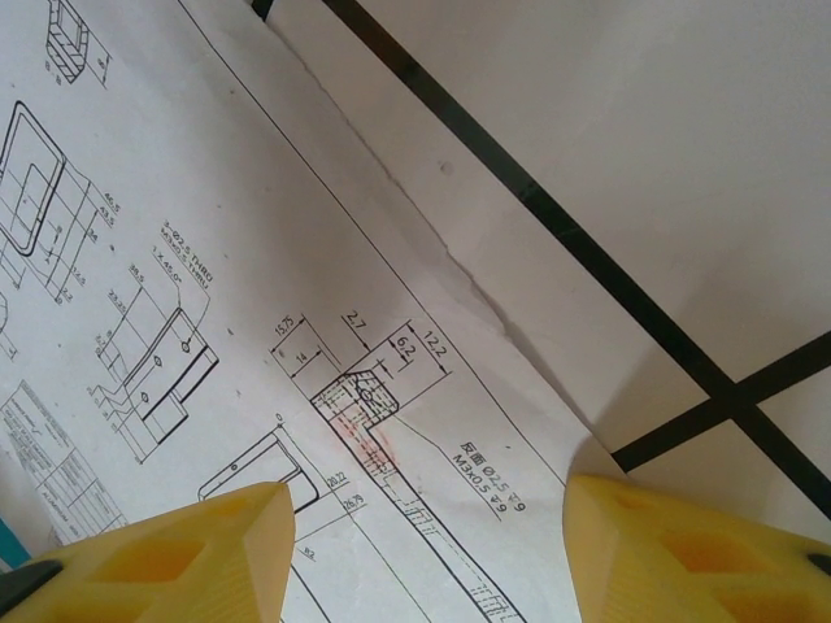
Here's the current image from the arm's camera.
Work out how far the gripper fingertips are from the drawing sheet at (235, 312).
Measured from the fingertips, the drawing sheet at (235, 312) is 6.2 centimetres away.
